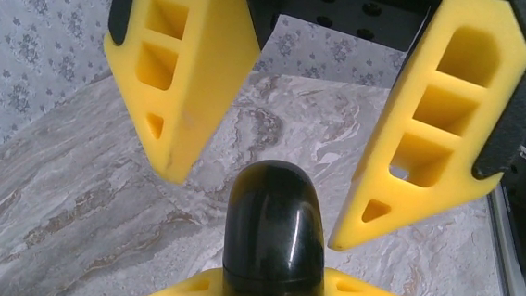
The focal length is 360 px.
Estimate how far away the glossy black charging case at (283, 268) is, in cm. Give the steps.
Actual span ≈ 2.0 cm
Edges: (222, 268), (323, 268)
Apparent span = 323 - 222 = 101 px
Depth = focal length · actual span / apparent span = 360 · 2.0 / 101 = 7.1 cm
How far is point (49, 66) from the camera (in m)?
0.66
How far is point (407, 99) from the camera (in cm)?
7.6
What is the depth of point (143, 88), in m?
0.09
